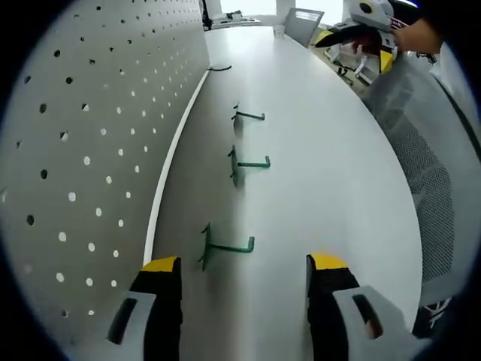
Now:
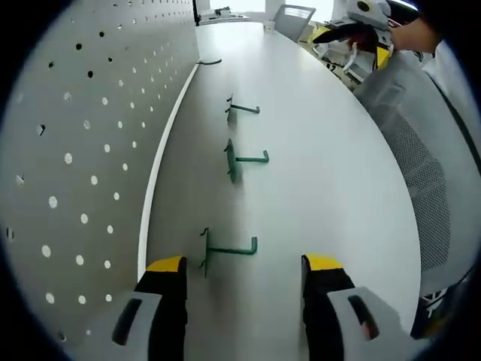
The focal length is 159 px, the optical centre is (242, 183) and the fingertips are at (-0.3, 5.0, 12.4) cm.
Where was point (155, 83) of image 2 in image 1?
[166, 91]
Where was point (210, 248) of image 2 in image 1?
[209, 244]
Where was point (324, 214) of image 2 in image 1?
[324, 217]
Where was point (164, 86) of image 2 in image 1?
[175, 94]
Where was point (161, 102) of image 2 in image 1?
[172, 109]
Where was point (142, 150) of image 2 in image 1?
[153, 154]
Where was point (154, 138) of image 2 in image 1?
[164, 143]
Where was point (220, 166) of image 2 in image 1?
[225, 170]
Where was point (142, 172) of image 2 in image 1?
[152, 174]
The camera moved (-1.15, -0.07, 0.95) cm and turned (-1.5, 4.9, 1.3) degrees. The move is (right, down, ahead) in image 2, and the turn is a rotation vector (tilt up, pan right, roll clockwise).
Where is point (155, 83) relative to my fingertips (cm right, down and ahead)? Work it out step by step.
Match in image 1: (166, 91)
Lens distortion: too large to triangulate
Depth by eye ≈ 13.7 cm
Right of the camera ≈ -10.0 cm
Down from the camera ≈ -11.6 cm
Offset = (right, down, depth) - fingertips = (-10.0, -11.6, 13.7) - (-0.3, 5.0, 12.4) = (-9.7, -16.6, 1.3) cm
Between the fingers? no
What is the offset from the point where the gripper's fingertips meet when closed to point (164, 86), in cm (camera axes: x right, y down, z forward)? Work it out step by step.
Match in image 1: (175, 94)
Lens distortion: too large to triangulate
Depth by eye ≈ 16.1 cm
Right of the camera ≈ -10.1 cm
Down from the camera ≈ -12.6 cm
Offset = (right, down, depth) - fingertips = (-10.1, -12.6, 16.1) - (-0.3, 5.0, 12.4) = (-9.8, -17.6, 3.7) cm
Between the fingers? no
